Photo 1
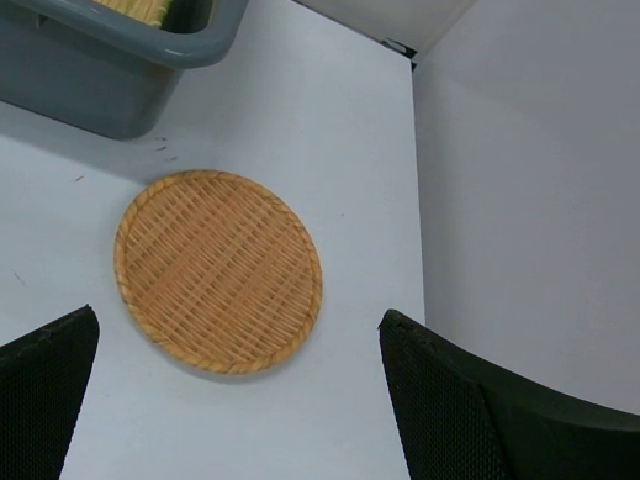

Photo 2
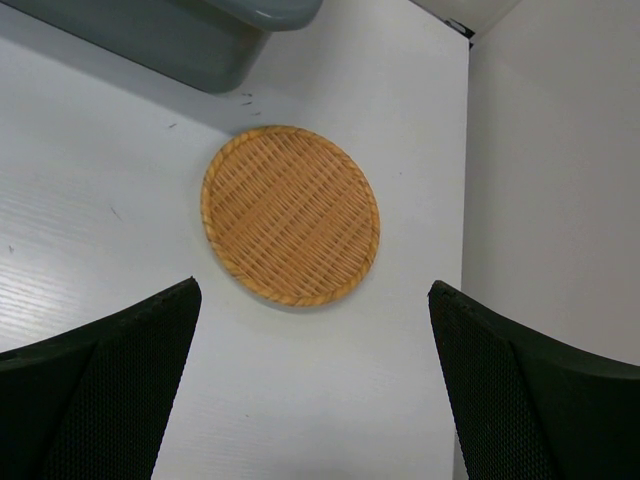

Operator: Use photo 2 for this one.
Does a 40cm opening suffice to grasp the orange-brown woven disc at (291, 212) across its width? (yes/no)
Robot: Yes
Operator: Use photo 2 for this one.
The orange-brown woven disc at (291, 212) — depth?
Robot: Roughly 36.8cm
